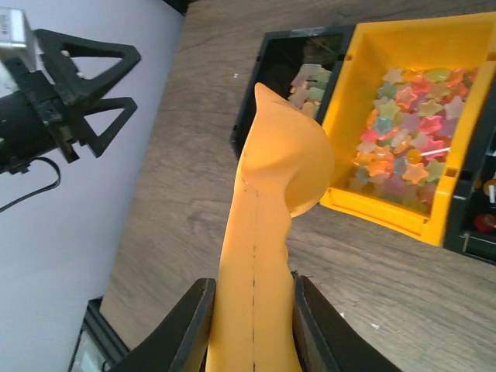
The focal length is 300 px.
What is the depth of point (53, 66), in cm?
23.2
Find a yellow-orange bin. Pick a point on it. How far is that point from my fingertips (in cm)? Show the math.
Where the fingertips would meet: at (251, 295), depth ≈ 9.5 cm
Yellow-orange bin: at (450, 43), depth ≈ 25.6 cm
Forward = object depth - fingertip depth = 25.6 - 9.5 = 16.1 cm
Right of the fingertips ≈ 17.3 cm
Down from the fingertips ≈ -15.7 cm
Total distance = sqrt(forward^2 + right^2 + down^2) = sqrt(16.1^2 + 17.3^2 + (-15.7)^2) = 28.4 cm
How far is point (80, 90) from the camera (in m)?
0.236
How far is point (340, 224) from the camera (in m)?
0.349
